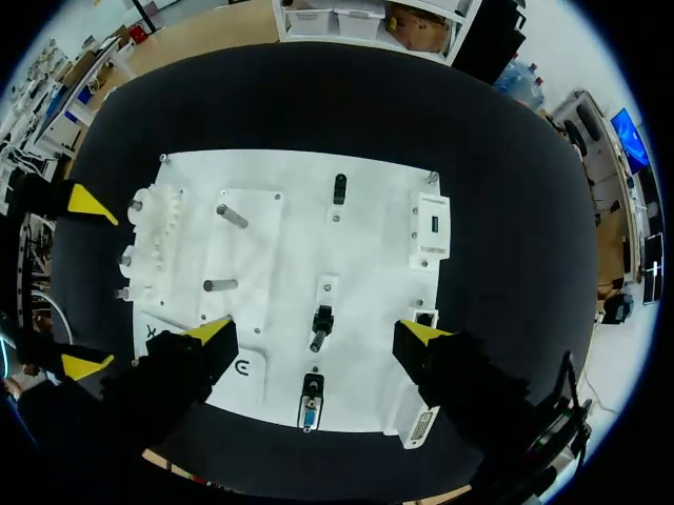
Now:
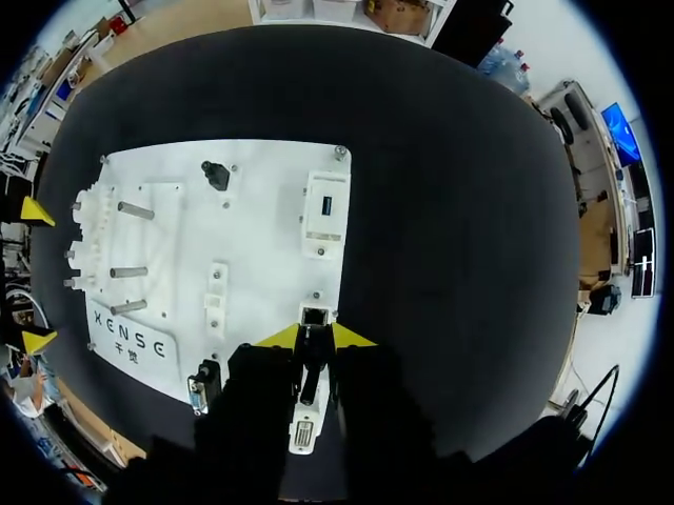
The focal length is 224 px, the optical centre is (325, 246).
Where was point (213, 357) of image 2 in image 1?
[314, 370]
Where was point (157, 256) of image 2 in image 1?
[251, 267]
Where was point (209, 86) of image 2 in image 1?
[288, 97]
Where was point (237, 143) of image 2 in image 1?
[337, 158]
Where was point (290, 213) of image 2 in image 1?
[396, 228]
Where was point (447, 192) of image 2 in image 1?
[505, 212]
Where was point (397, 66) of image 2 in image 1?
[456, 97]
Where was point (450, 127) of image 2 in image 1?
[502, 156]
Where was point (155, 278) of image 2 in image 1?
[248, 291]
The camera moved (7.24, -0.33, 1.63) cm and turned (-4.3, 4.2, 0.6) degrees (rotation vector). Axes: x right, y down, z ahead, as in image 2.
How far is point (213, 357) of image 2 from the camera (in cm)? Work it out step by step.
Same point in image 1: (314, 370)
Lens distortion: too large to triangulate
Depth: about 15.2 cm
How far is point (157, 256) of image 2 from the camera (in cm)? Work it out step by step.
Same point in image 1: (251, 267)
Lens distortion: too large to triangulate
Depth: about 15.3 cm
